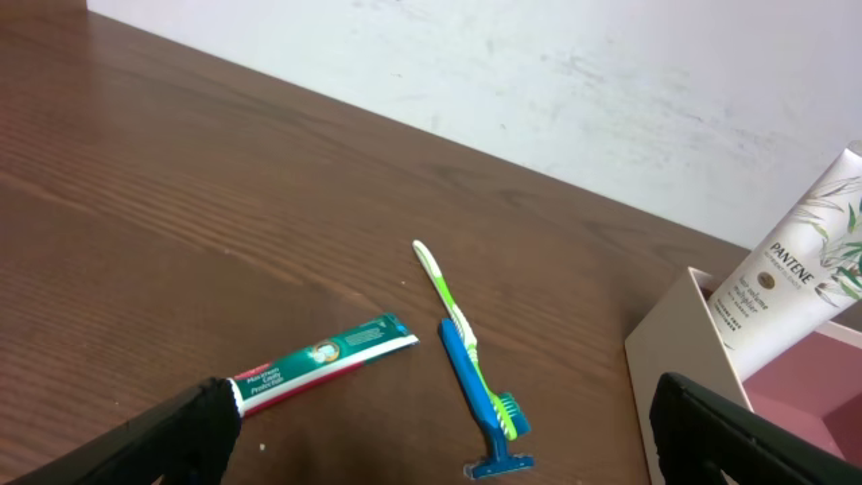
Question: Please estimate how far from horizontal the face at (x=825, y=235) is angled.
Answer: 71°.

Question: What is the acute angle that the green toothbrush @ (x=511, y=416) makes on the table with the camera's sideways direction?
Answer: 46°.

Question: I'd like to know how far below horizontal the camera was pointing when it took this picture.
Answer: 36°.

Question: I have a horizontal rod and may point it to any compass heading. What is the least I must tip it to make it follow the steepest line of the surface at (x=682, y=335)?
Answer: 90°.

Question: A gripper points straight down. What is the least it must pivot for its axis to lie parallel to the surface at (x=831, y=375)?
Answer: 1°.

